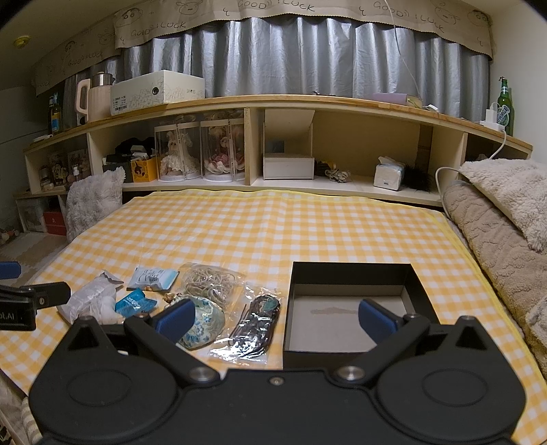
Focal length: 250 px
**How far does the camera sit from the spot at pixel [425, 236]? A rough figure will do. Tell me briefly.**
The spot at pixel [425, 236] sits about 58 cm away.

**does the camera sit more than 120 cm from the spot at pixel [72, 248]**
No

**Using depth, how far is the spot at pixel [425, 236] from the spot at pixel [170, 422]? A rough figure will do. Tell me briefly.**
About 67 cm.

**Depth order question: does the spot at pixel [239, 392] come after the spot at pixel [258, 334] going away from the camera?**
No

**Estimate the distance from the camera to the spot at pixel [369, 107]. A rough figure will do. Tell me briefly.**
The depth is 63 cm.

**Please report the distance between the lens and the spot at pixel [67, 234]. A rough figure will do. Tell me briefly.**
About 79 cm.

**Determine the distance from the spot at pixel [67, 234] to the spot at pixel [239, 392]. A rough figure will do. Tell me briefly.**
Around 114 cm.

